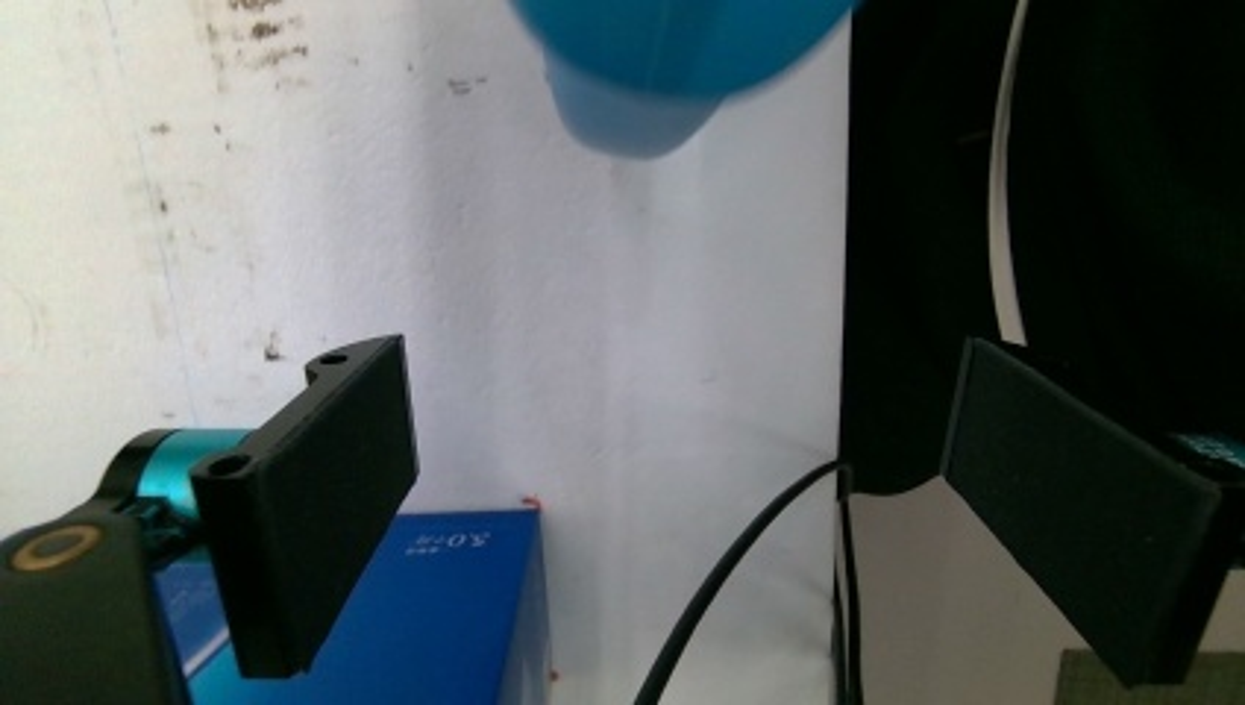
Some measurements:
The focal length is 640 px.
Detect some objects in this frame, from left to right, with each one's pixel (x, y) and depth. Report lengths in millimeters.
blue box: [450, 609], 228 mm
black cloth: [1126, 192], 309 mm

